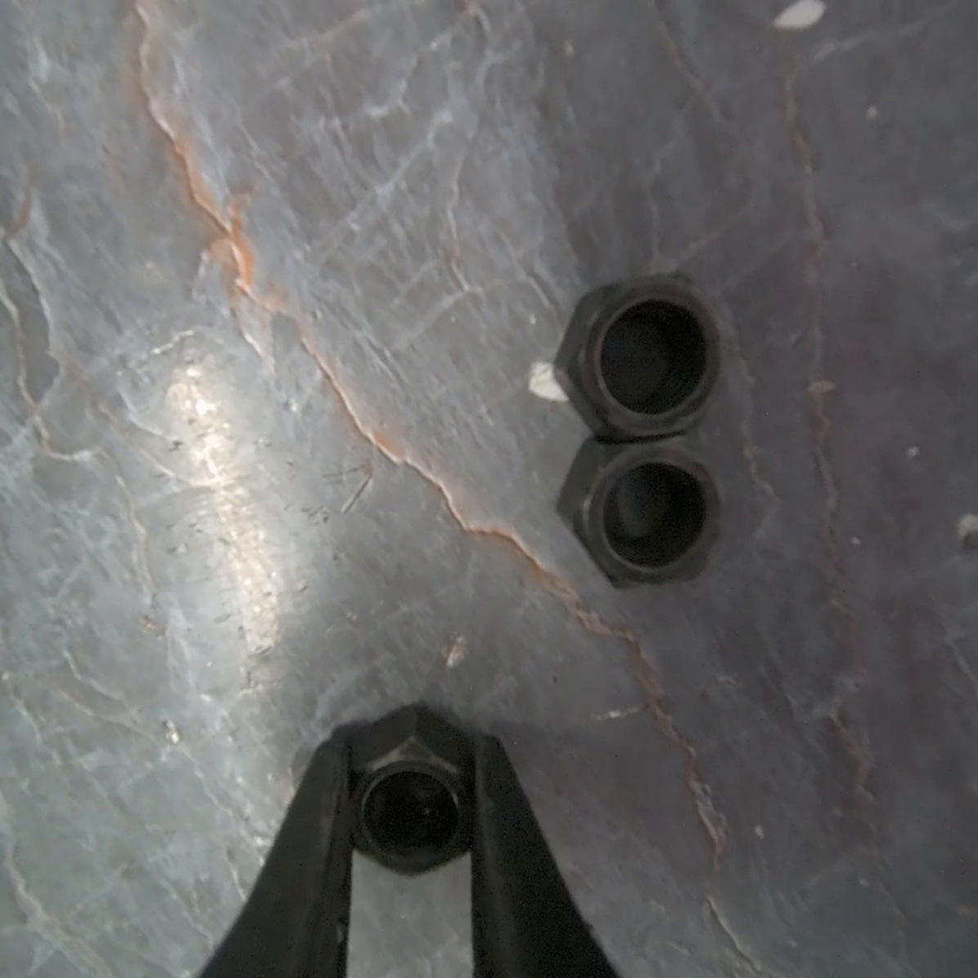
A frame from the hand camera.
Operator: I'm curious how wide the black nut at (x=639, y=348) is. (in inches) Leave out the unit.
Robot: 0.9
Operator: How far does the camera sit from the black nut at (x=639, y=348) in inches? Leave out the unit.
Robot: 3.4
